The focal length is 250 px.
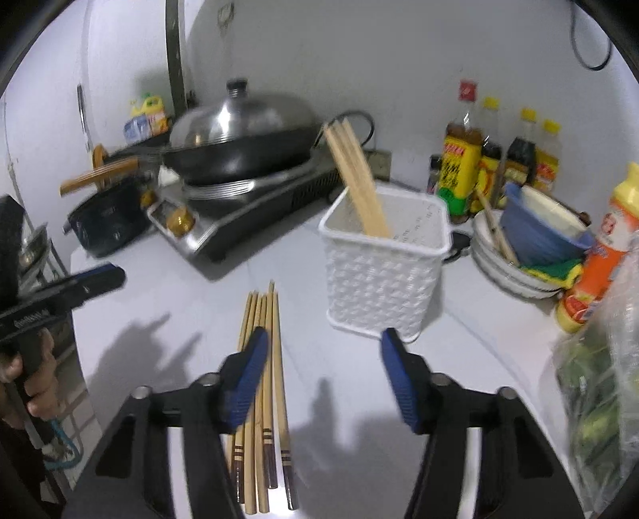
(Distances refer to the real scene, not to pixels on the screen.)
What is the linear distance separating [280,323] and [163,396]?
19.9 centimetres

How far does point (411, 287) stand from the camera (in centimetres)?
18.3

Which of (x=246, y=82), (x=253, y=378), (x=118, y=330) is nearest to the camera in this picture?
(x=253, y=378)

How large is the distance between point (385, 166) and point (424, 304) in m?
0.45

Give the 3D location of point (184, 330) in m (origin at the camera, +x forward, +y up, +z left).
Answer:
(0.256, -0.077, 0.167)

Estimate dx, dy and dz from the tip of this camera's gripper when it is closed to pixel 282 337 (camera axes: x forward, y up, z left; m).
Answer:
(0.118, -0.037, 0.043)

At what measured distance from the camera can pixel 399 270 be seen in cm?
17.7

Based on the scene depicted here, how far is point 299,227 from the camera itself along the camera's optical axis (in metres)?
0.41

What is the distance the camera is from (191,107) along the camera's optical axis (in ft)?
2.60

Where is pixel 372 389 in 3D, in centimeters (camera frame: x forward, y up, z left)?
(19.8, -11.0, -4.5)

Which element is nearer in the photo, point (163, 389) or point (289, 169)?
point (163, 389)

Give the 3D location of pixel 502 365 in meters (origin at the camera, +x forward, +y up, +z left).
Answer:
(0.192, -0.104, -0.189)

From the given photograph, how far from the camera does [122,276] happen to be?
5.93 inches

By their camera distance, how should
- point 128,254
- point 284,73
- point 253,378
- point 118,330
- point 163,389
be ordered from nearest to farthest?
point 253,378 < point 163,389 < point 118,330 < point 128,254 < point 284,73

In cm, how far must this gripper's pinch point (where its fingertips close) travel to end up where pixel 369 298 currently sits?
8.8

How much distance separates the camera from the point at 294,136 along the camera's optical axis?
0.34 m

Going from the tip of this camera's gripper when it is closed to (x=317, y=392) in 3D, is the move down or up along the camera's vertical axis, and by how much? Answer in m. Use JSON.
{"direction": "down", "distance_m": 0.075}

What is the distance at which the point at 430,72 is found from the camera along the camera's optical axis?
0.35m

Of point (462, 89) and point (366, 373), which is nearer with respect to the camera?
point (366, 373)

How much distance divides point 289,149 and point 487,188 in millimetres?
361

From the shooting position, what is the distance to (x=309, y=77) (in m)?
0.51

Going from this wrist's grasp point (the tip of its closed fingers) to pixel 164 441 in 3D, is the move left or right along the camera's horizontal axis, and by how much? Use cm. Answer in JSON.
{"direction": "left", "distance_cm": 5.3}

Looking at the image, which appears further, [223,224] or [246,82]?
[246,82]

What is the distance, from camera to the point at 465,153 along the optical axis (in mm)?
314

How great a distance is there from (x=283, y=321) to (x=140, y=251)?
14.62 inches

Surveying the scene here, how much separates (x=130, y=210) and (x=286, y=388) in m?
0.51

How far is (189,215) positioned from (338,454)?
1.047ft
